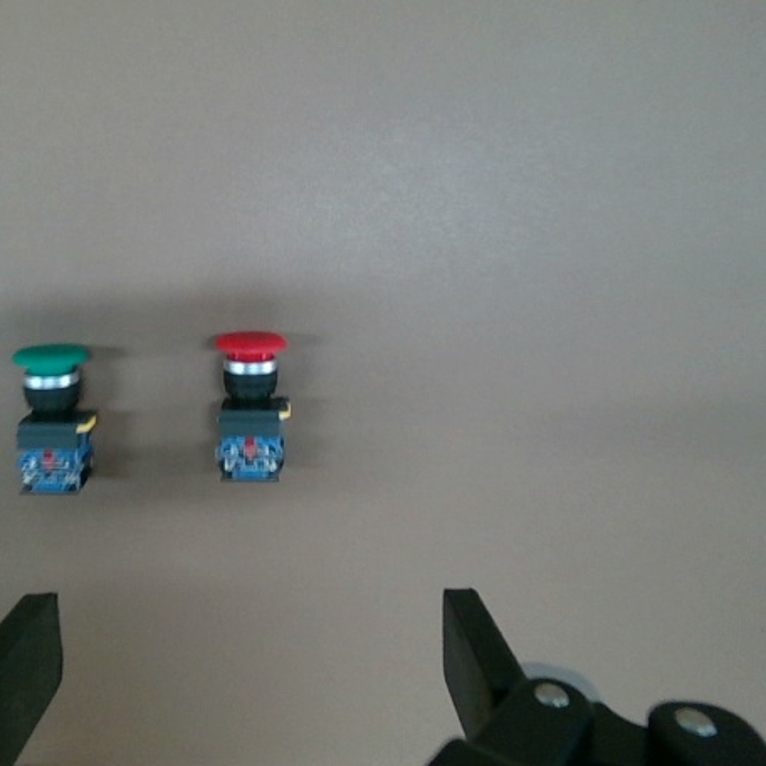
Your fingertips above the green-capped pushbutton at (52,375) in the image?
no
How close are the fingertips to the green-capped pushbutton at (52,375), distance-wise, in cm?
23.2 centimeters
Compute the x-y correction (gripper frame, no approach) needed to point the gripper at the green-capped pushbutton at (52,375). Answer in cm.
left by 11.9 centimeters; up by 3.2 centimeters
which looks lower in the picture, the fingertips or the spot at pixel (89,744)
the spot at pixel (89,744)
